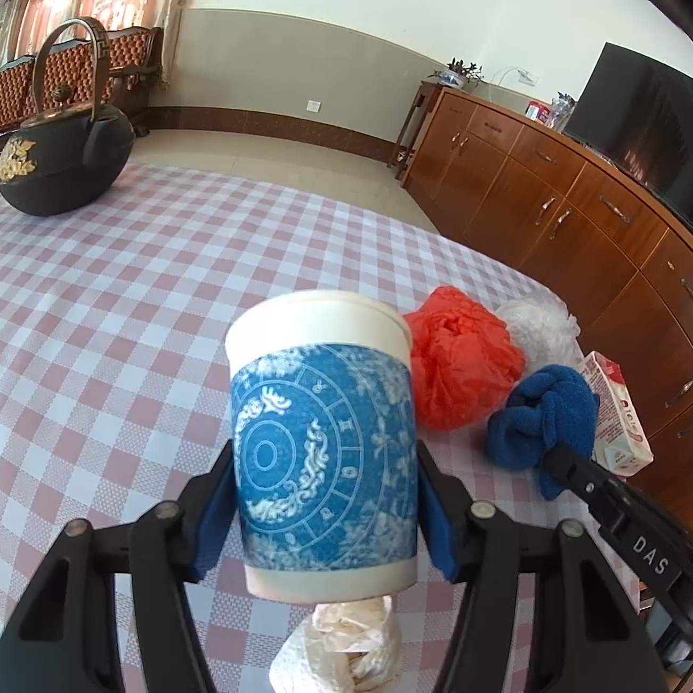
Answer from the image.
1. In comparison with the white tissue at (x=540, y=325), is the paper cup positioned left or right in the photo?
Left
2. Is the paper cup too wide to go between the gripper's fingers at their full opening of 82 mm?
No
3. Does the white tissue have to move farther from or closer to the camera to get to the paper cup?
Closer
